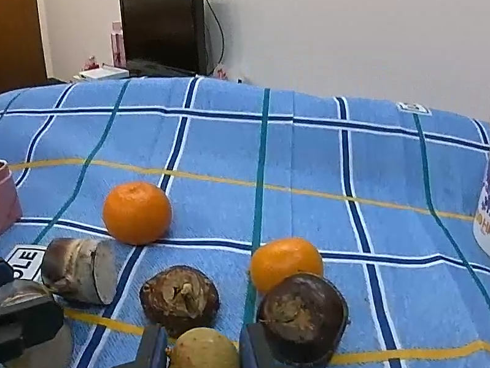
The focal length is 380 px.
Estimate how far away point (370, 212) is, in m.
0.273
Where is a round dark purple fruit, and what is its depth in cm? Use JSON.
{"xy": [303, 314], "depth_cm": 16.4}
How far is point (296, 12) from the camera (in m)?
1.263
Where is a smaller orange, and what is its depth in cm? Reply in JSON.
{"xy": [135, 209], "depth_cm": 24.2}
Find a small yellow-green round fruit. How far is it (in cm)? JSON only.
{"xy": [203, 359], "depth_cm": 10.8}
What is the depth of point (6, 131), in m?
0.381
